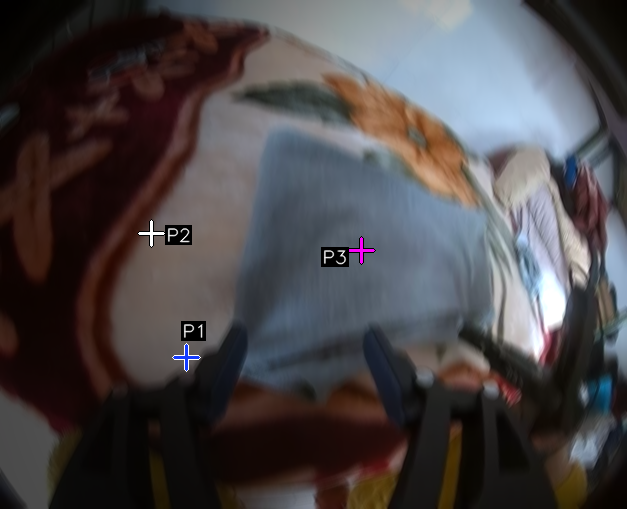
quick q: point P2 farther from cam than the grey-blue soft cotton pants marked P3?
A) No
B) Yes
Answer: A
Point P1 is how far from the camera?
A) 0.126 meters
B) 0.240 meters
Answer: A
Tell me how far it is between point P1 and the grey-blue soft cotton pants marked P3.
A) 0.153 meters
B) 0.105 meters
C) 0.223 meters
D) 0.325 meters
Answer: A
